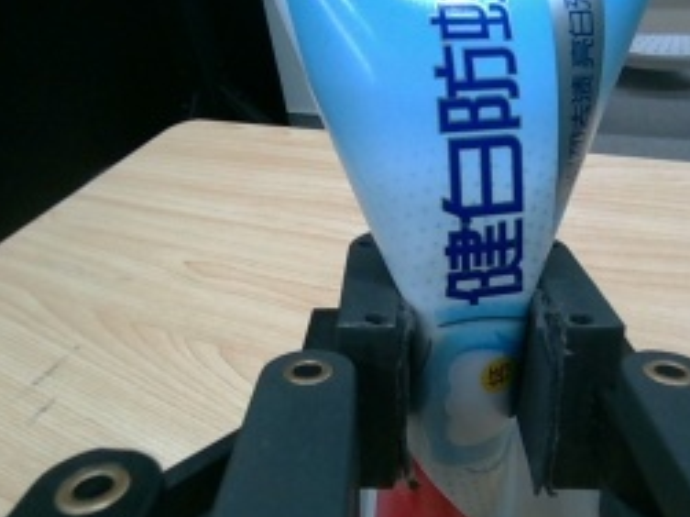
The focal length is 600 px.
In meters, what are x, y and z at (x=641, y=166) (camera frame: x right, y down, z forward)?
(0.197, -0.061, 0.376)

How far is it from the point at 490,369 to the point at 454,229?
0.073ft

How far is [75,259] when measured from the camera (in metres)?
0.415

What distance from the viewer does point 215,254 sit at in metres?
0.390

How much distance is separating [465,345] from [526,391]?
0.012m

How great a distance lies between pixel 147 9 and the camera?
144.9 centimetres

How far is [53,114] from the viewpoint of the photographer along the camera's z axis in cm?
138.6

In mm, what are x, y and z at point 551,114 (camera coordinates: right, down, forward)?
(26, -18, 73)

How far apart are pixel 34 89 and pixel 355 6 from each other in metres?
1.469

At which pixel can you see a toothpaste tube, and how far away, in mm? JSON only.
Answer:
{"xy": [463, 114], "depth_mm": 72}

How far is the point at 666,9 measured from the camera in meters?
1.233

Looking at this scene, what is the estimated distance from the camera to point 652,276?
299 mm

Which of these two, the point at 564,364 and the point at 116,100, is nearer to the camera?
the point at 564,364

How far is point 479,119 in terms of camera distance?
0.237 feet

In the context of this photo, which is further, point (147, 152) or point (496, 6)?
point (147, 152)

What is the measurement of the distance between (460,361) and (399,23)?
46 mm

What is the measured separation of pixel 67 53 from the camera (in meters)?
1.356
